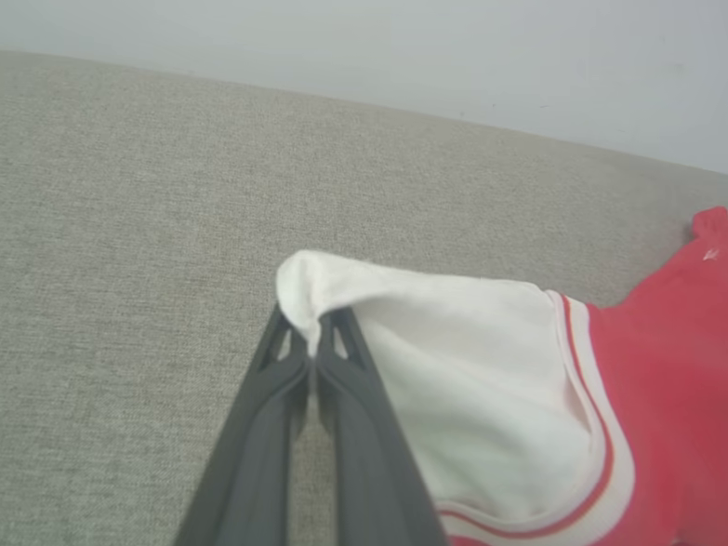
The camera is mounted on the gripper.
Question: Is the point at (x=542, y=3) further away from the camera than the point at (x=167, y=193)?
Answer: Yes.

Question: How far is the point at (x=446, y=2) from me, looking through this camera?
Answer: 0.539 meters.

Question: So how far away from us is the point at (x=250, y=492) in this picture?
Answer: 0.059 meters.

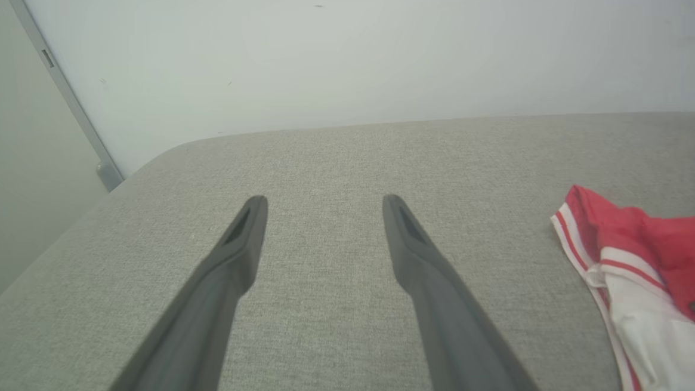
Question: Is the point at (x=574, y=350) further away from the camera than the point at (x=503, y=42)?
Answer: No.

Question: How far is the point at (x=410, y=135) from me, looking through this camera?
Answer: 0.398 meters.

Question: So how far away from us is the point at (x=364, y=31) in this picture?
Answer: 0.521 meters.

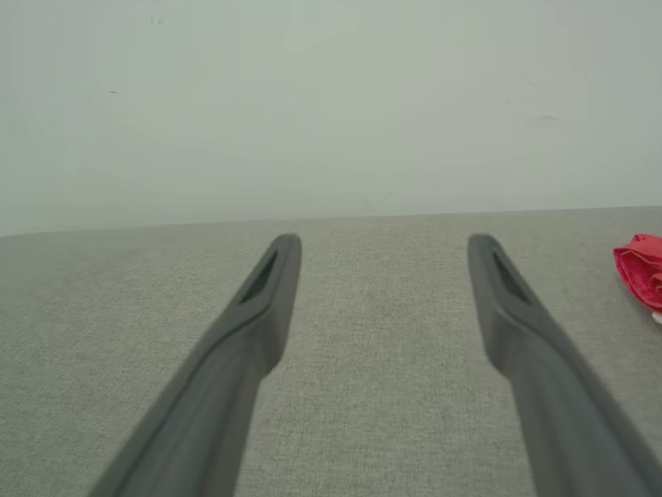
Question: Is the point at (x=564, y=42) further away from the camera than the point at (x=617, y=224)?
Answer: Yes.

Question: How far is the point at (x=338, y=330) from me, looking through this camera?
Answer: 0.312 meters.

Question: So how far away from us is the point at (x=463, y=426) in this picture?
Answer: 0.230 meters.

